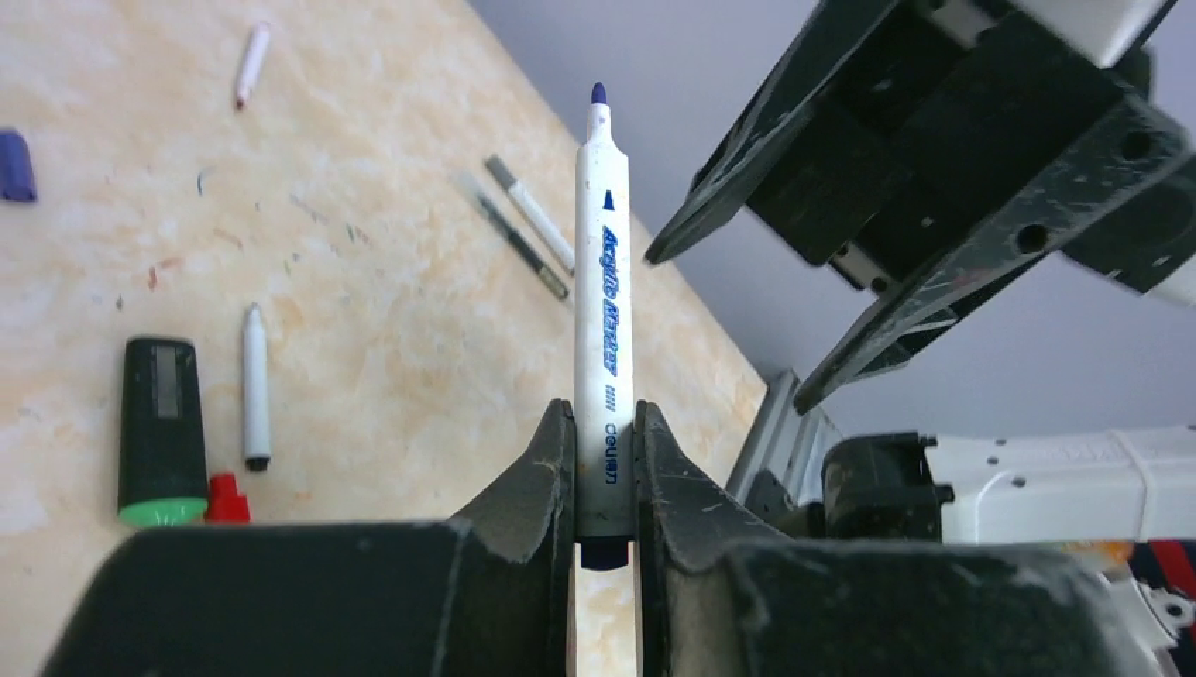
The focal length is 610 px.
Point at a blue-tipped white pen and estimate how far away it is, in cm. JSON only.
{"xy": [604, 394], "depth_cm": 12.7}
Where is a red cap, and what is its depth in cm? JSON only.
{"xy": [226, 501], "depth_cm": 23.6}
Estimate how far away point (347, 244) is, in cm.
36.2
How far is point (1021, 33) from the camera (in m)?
0.17
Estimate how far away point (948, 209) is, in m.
0.20
